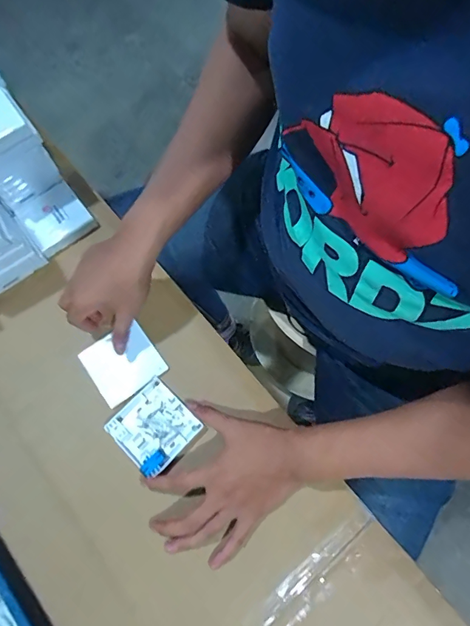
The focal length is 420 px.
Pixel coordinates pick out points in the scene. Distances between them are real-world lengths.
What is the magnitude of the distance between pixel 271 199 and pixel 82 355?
318 mm

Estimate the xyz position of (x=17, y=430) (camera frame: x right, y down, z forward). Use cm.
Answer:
(-28.6, 15.5, 54.9)

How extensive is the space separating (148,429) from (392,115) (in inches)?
16.54

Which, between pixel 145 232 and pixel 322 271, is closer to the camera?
pixel 322 271

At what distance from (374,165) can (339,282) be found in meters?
0.12

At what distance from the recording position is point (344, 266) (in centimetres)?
32.8

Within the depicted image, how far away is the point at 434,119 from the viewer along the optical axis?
0.20 meters

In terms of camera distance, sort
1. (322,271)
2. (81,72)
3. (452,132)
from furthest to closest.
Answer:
(81,72)
(322,271)
(452,132)

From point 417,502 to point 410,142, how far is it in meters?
0.46

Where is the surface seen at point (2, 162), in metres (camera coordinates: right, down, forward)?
(-0.293, -0.189, 0.525)

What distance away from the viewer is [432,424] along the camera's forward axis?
37.0cm

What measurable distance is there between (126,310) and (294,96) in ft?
0.97

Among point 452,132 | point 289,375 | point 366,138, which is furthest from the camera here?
point 289,375

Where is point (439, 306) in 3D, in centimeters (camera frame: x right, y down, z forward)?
(14.6, -0.5, 29.8)

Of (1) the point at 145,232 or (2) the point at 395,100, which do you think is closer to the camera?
(2) the point at 395,100

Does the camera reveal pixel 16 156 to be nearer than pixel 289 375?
Yes

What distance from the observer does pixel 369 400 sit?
0.53 m

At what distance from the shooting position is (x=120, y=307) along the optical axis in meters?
0.48

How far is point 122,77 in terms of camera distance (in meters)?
1.97

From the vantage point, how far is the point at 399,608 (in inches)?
17.53

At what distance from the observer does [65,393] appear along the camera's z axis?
23.34 inches

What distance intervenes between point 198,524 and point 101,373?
0.707ft

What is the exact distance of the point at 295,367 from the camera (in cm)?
92.5
